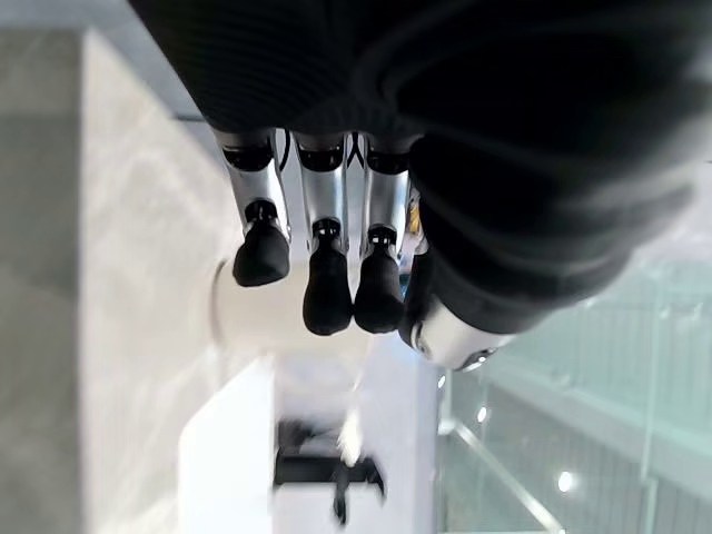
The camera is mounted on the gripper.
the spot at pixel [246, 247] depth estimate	13 centimetres
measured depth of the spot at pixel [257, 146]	12 centimetres
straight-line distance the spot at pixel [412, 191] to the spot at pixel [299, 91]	7 centimetres
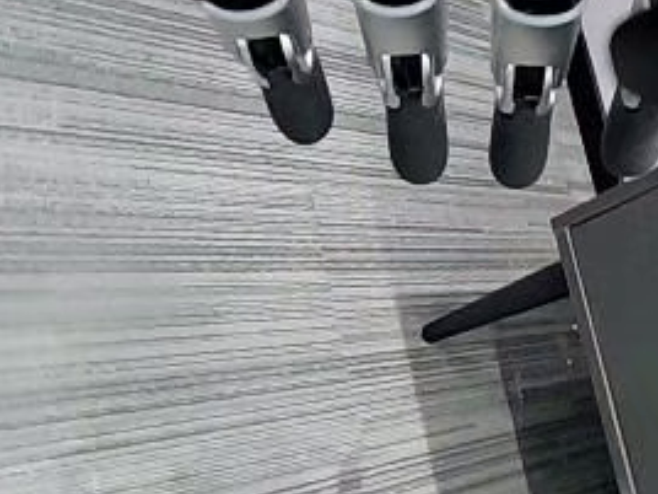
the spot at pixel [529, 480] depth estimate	88 centimetres
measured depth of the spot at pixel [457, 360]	87 centimetres
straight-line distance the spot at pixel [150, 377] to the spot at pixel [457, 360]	35 centimetres
